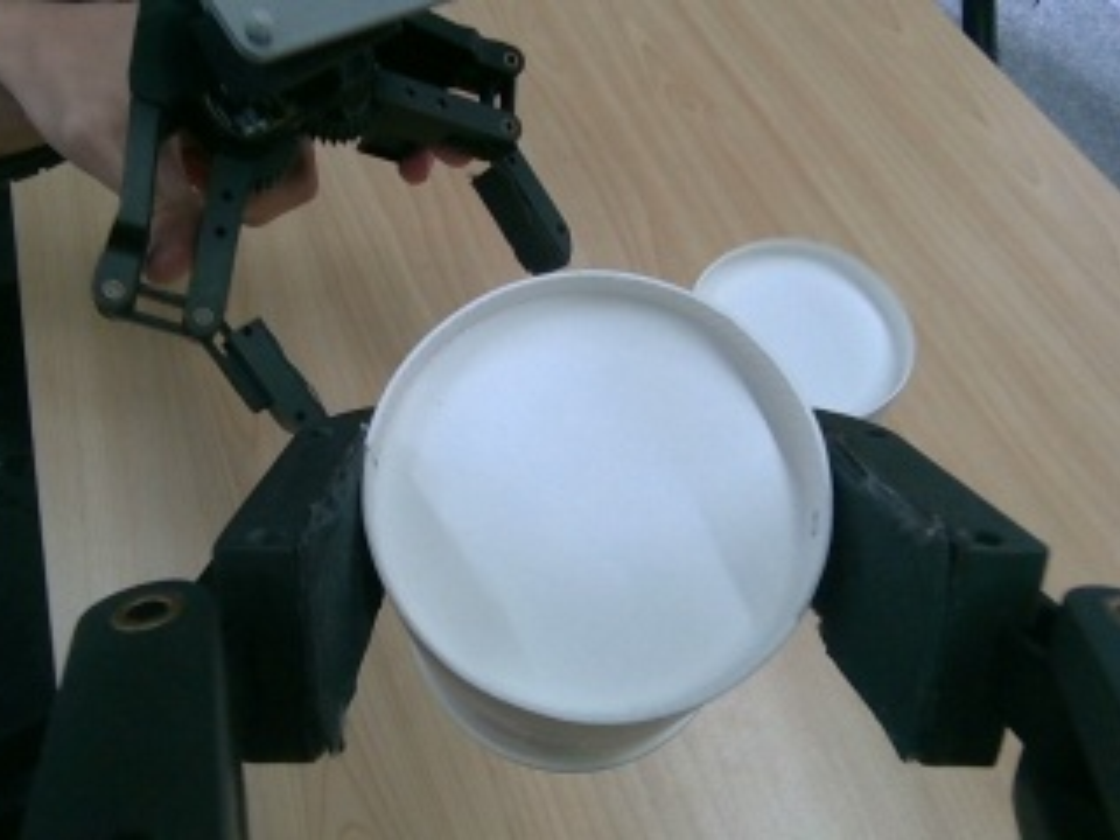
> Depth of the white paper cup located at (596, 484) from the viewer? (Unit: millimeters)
85 mm
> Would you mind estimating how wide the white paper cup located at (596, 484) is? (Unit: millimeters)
50 mm
